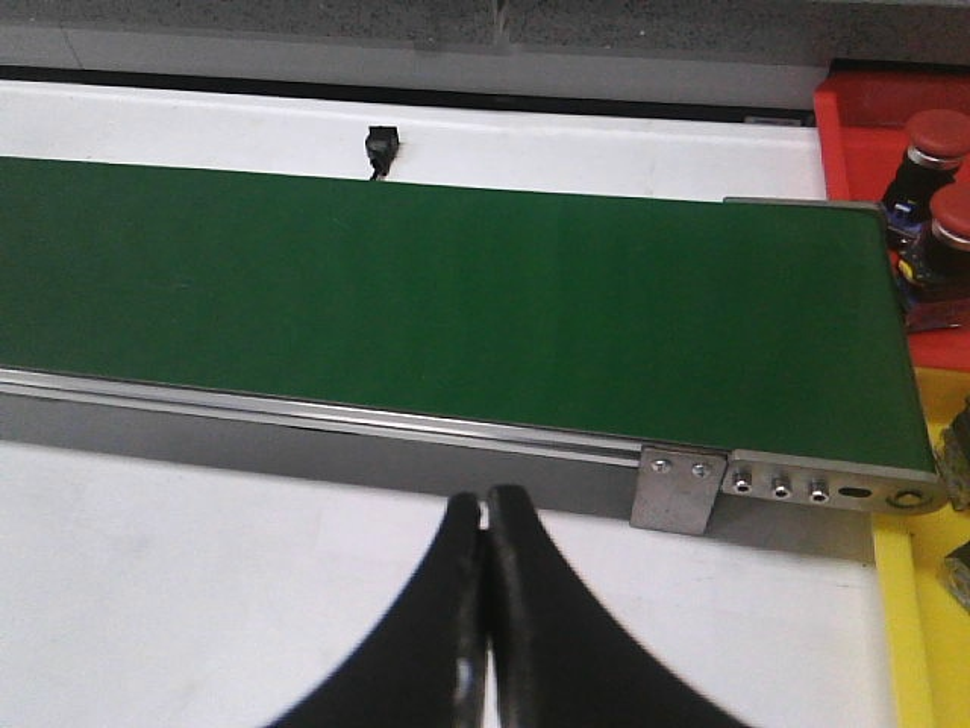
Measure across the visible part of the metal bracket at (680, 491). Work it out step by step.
True size ≈ 3.3 cm
Edge pixels: (637, 485), (716, 497)
Apparent size = √((716 − 637)² + (497 − 485)²) = 80 px
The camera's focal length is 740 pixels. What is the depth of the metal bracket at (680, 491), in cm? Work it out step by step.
Distance from the camera = focal length × true size / apparent size = 740 × 3.3 / 80 = 30.5 cm
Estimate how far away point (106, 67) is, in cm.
62.4
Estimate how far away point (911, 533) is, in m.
0.33
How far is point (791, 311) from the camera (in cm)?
33.3
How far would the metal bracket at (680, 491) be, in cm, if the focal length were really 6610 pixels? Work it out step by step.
Distance from the camera = focal length × true size / apparent size = 6610 × 3.3 / 80 = 272.7 cm
